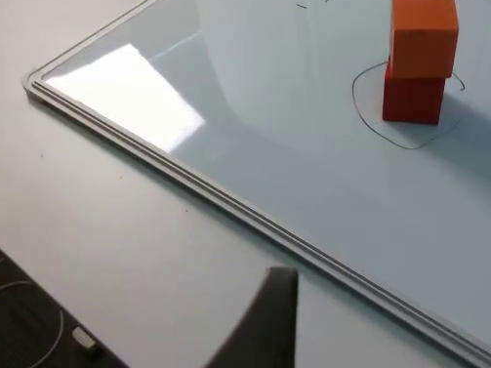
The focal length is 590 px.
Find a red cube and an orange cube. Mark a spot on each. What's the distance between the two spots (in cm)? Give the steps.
Red cube: at (414, 96), depth ≈ 50.9 cm
Orange cube: at (424, 34), depth ≈ 46.1 cm
Gap in the image plane ≈ 4.3 cm
Depth gap = 50.9 - 46.1 = 4.8 cm
Total distance = sqrt(gap in the image plane^2 + depth gap^2) = sqrt(4.3^2 + 4.8^2) = 6.4 cm
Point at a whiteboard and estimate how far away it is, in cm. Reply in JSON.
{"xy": [236, 114], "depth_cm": 55.3}
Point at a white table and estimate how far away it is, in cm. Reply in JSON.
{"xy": [90, 222], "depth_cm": 48.6}
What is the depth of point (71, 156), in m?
0.536
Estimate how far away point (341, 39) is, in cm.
62.1
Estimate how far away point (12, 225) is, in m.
0.488
